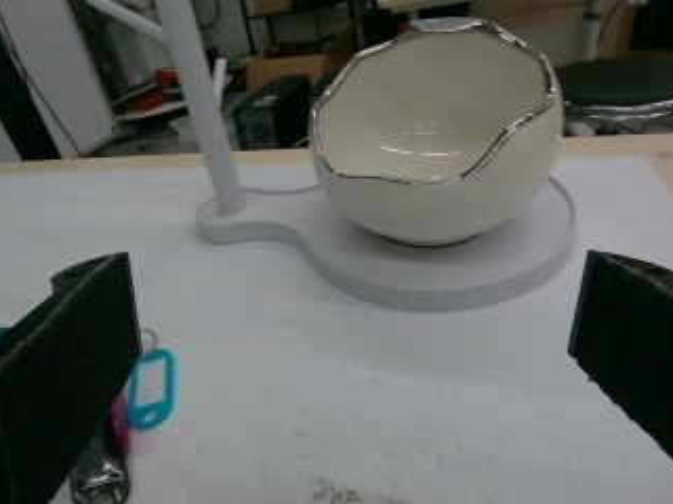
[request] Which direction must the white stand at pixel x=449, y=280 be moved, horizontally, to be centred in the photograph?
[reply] Left
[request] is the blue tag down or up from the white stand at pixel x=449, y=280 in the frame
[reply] Down
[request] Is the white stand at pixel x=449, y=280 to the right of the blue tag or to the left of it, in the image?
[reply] Right
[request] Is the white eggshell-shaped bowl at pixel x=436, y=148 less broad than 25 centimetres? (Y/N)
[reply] Y
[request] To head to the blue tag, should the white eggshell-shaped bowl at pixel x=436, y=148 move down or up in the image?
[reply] Down
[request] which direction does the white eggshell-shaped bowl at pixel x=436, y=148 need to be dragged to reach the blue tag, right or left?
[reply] Left
